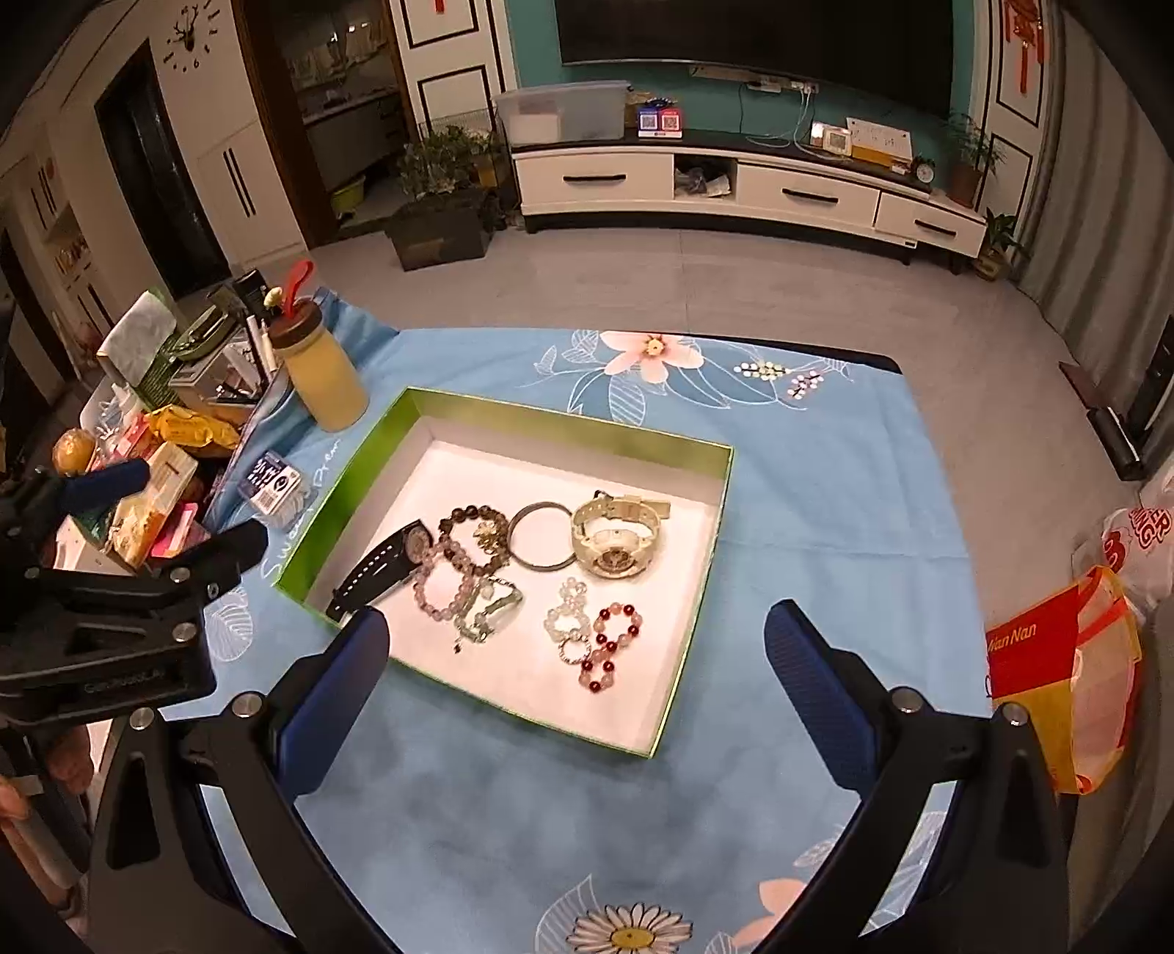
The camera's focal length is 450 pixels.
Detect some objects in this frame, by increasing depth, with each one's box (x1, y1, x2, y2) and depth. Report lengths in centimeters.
1. red bead bracelet: [578, 602, 643, 693], 28.3 cm
2. white wristwatch: [572, 494, 671, 579], 30.6 cm
3. pink bead bracelet: [412, 537, 478, 622], 34.4 cm
4. yellow bottle: [269, 299, 369, 432], 40.4 cm
5. green and white box: [277, 388, 733, 757], 41.3 cm
6. white TV cabinet: [512, 132, 985, 262], 141.9 cm

